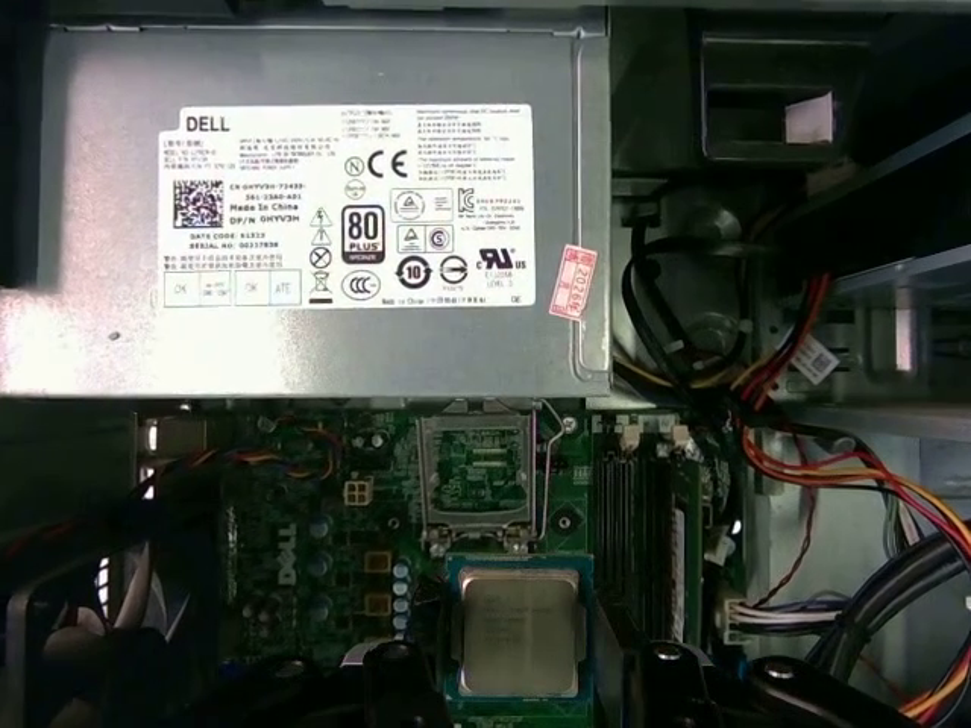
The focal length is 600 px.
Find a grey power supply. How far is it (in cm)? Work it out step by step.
Location: (305, 199)
Edges: (40, 204), (607, 204)
Apparent span = 607 - 40 = 567 px
True span: about 11.7 cm
Distance = focal length * true span / apparent span = 600 * 11.7 / 567 = 12.4 cm
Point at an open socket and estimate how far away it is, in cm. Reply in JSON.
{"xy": [478, 472], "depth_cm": 26.5}
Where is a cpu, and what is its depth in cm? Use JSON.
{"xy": [519, 634], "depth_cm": 15.0}
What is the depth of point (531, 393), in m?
0.125
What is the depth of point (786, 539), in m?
0.282
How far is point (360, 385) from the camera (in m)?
0.124
